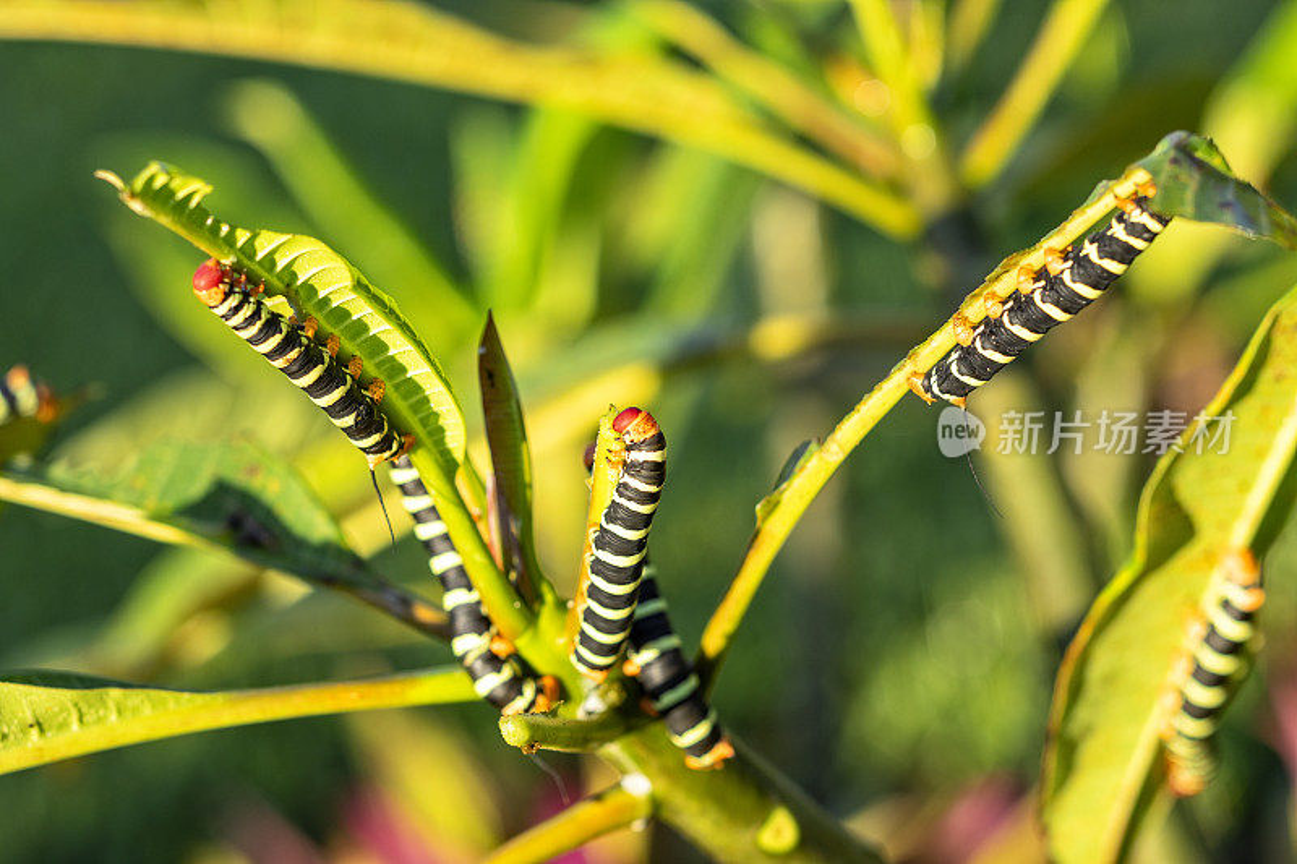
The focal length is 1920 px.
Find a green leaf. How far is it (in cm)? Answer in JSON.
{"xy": [321, 302], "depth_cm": 40.9}
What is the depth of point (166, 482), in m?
0.519
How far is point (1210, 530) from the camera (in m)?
0.492
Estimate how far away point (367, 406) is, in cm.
41.5
